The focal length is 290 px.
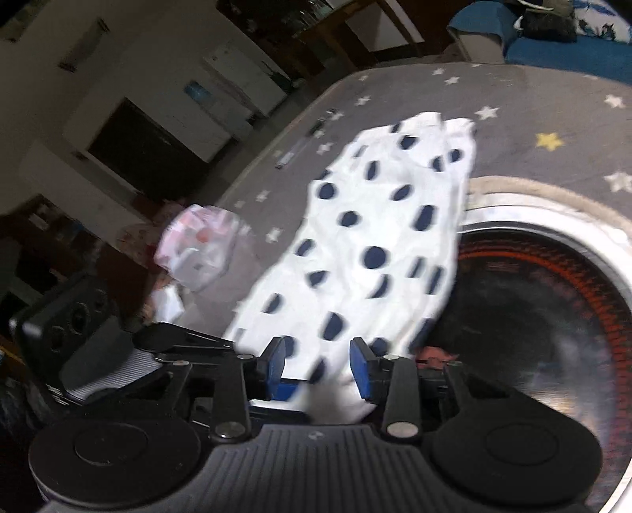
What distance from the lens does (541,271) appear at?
0.491 feet

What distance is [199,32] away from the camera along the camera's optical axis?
3.246 metres

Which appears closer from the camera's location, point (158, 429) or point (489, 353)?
point (158, 429)

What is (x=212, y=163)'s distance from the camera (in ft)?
14.537

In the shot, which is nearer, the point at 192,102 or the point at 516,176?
the point at 516,176

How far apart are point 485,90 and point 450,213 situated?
212 millimetres

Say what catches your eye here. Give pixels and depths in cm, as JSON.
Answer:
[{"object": "pen", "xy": [300, 145], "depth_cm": 50.5}, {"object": "pink plastic bag", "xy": [197, 245], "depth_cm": 39.1}, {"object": "garment", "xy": [367, 252], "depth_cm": 23.4}]

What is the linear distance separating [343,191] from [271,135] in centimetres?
350.4

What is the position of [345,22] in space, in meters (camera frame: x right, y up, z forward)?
(0.308, 2.551, 2.172)

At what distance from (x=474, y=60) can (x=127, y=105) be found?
4725 millimetres

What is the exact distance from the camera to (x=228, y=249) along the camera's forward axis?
1.366 feet

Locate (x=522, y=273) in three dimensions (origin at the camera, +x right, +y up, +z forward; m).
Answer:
(0.136, -0.001, 0.159)

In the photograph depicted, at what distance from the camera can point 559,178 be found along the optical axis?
16.0 cm

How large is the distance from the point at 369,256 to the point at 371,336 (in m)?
0.067

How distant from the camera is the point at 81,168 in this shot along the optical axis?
3139 millimetres

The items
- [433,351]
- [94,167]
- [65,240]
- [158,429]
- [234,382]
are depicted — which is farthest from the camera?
[94,167]

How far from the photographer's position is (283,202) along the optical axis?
421 mm

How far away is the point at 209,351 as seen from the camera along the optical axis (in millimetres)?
213
